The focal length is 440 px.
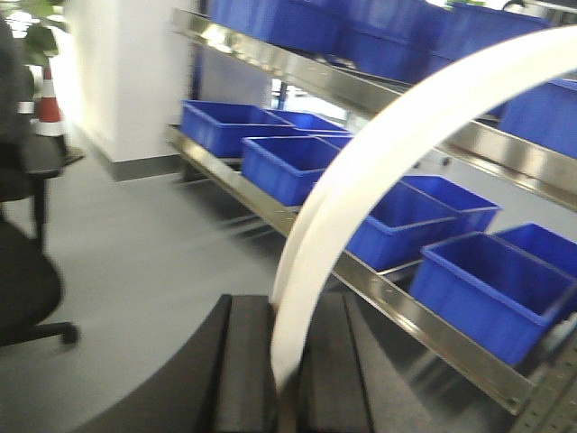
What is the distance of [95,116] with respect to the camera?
7.876ft

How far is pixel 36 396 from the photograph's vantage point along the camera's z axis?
128.9cm

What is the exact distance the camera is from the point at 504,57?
83 mm

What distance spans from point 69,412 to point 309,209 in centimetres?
143.4

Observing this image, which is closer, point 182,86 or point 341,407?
point 341,407

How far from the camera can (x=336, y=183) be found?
3.62 inches

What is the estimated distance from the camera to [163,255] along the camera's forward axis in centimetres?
193.6

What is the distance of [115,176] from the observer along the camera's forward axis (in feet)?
7.857

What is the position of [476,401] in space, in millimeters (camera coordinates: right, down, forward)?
(678, 701, 1531)

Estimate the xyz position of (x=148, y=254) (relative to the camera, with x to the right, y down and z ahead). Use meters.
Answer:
(-0.557, 0.250, 1.921)

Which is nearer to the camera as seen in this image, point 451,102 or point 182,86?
point 451,102

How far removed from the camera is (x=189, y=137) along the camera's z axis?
2.116 metres

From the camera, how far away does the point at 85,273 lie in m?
1.758

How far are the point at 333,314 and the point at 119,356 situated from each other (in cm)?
153.1

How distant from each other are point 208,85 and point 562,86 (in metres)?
1.739

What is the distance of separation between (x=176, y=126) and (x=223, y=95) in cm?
31.3

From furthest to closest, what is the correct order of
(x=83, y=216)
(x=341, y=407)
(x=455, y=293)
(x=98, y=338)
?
(x=83, y=216) → (x=98, y=338) → (x=455, y=293) → (x=341, y=407)

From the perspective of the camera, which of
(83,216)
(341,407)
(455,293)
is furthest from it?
(83,216)

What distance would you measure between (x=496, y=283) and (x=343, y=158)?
61.01 inches

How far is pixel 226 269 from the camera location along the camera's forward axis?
1923 mm

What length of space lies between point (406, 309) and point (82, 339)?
1.043 meters

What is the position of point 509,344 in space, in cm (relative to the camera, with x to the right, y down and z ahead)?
(54.7, 34.8, 105.9)

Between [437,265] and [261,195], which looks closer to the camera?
[437,265]
